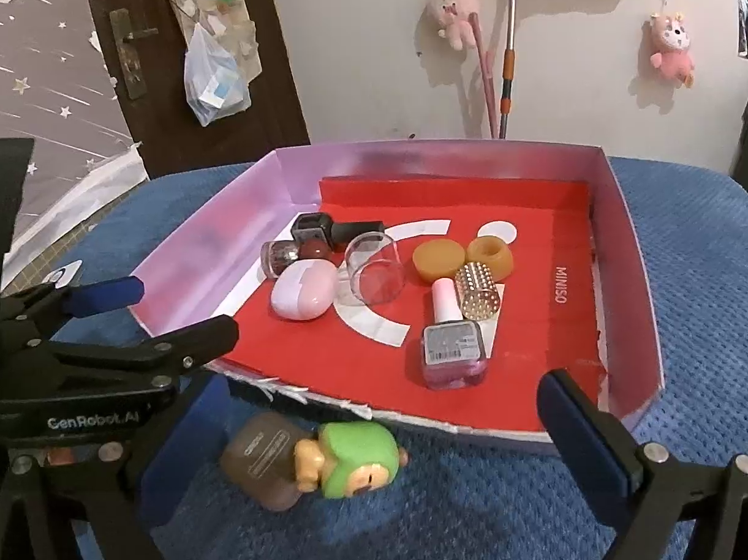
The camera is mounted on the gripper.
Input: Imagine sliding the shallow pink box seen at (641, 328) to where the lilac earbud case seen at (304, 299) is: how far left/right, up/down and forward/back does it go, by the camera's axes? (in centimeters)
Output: 16.8 cm to the left; 0.5 cm up; 11.4 cm forward
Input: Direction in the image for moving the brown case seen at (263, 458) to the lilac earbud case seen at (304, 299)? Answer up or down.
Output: up
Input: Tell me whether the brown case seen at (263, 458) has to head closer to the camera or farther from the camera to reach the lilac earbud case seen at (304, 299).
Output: farther
